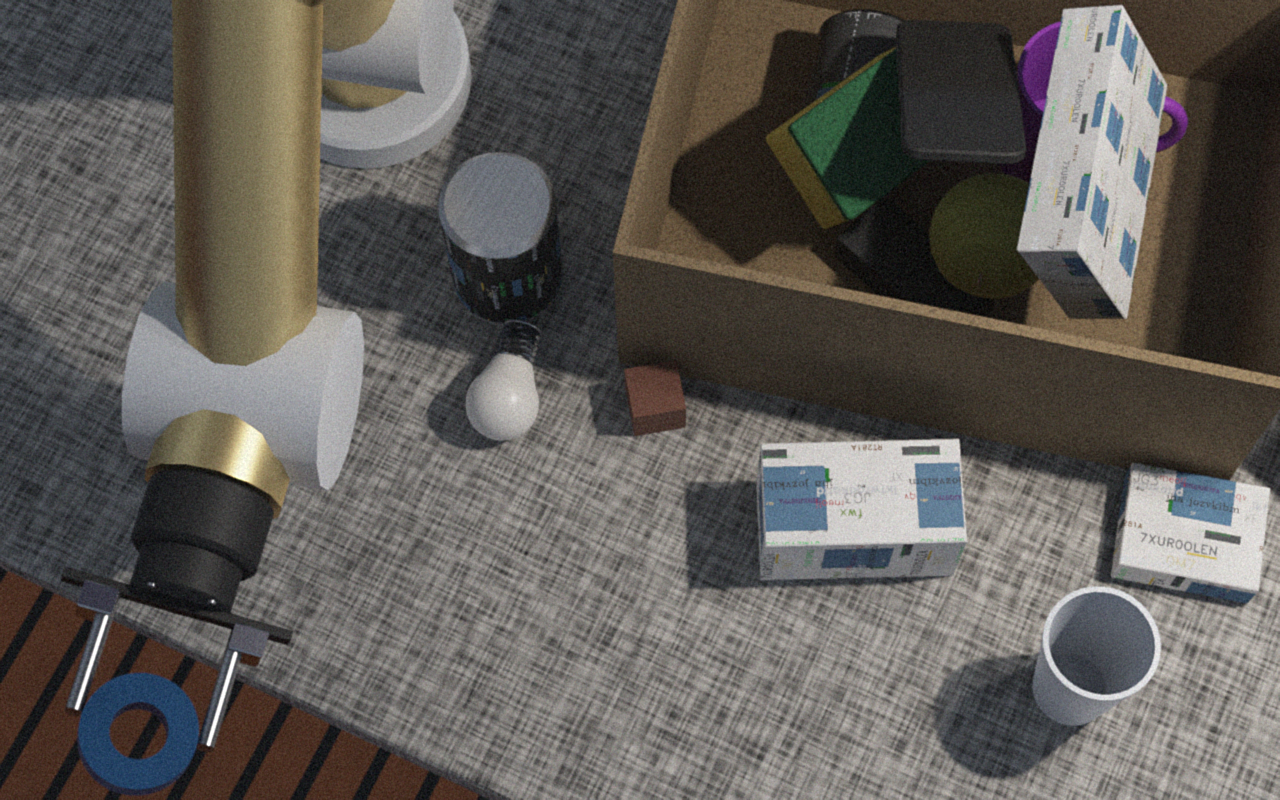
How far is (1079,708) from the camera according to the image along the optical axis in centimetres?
131.5

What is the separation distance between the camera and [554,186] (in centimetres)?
151.9

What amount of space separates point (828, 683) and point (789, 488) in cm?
12.8

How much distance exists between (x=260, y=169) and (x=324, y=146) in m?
0.29

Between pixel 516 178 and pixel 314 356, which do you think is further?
pixel 516 178

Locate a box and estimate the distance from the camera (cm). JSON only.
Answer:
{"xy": [901, 261], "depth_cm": 146.1}

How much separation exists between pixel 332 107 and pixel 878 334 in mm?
420

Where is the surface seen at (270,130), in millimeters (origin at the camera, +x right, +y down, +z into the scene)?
(-200, -146, 1204)

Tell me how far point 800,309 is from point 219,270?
341 millimetres

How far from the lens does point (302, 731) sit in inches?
90.97

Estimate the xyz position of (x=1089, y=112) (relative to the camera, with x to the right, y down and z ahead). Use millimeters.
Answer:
(264, -169, 1310)

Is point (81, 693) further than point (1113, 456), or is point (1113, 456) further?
point (1113, 456)

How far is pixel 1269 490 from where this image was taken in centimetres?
140.3

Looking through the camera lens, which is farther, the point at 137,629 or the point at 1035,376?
the point at 137,629

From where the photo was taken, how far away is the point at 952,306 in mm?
1448

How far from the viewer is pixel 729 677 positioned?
1.39 m

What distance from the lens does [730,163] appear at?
1.52 metres

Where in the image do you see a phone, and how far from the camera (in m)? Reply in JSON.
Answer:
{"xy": [959, 92], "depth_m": 1.359}

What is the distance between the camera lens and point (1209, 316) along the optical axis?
1475 millimetres
